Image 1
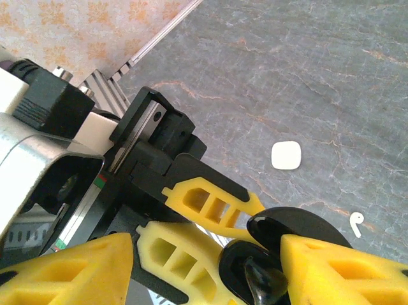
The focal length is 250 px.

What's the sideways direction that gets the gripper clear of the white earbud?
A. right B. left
B. left
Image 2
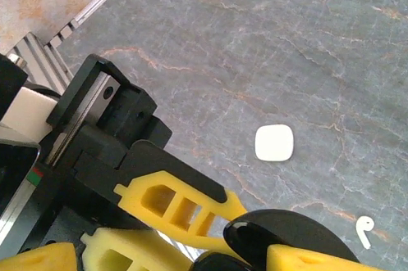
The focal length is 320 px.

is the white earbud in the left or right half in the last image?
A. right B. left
A. right
